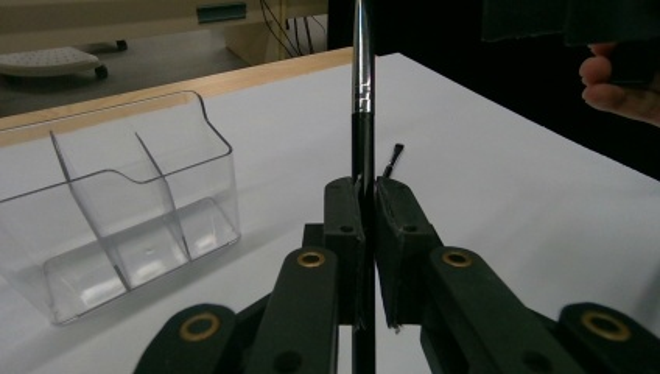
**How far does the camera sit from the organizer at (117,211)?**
approx. 182 millimetres

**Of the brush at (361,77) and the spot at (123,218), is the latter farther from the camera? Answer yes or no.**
yes

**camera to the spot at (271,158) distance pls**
approx. 346 millimetres

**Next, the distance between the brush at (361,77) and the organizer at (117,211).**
approx. 158 millimetres

